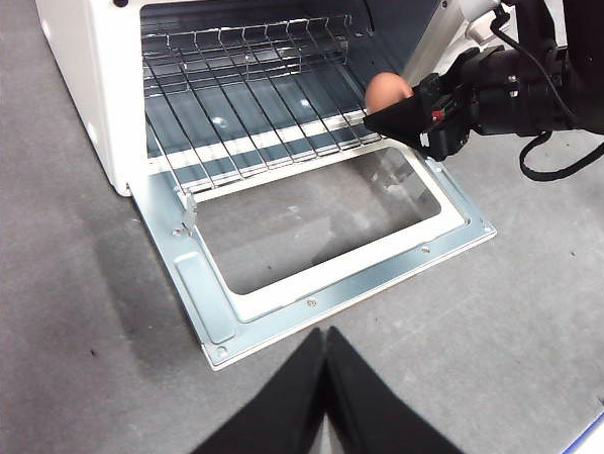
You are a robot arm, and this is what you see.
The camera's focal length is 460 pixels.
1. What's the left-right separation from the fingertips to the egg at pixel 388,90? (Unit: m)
right: 0.056 m
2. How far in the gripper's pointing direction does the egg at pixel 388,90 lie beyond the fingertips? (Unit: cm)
33.5 cm
